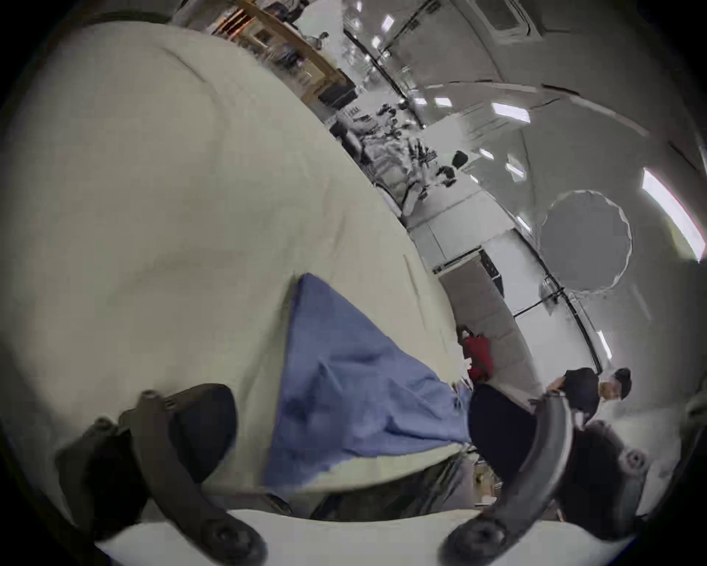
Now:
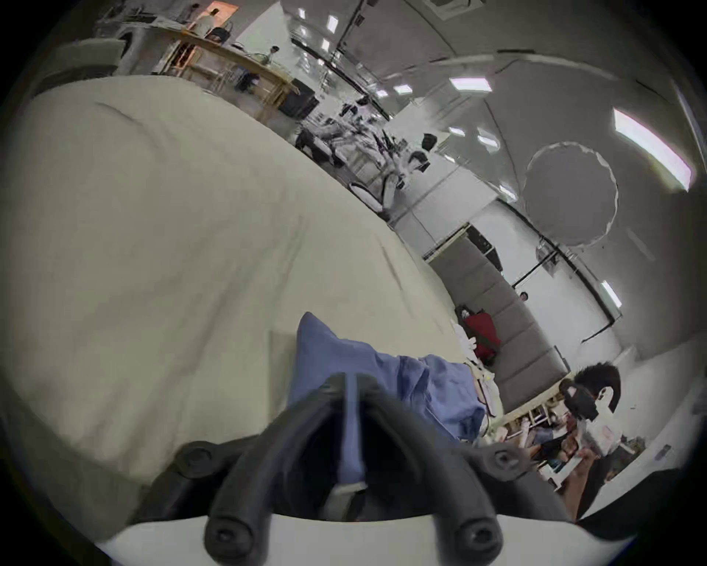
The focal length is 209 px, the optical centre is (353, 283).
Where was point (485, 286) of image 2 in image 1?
[489, 311]
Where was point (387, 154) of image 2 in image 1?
[417, 163]
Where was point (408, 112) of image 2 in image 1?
[442, 126]
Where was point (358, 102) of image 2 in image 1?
[398, 105]
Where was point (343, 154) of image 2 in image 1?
[371, 153]
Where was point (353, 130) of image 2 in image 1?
[387, 131]
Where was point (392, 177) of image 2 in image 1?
[417, 186]
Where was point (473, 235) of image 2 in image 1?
[483, 259]
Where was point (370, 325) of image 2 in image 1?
[396, 329]
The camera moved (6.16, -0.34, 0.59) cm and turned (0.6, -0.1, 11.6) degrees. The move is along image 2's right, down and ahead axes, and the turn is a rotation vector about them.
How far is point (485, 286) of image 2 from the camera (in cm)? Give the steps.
Same point in image 1: (489, 311)
Lens distortion: too large to triangulate
Estimated depth ≈ 106.5 cm
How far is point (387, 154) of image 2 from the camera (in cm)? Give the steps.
Same point in image 1: (417, 163)
Lens distortion: too large to triangulate
Estimated depth ≈ 225.6 cm
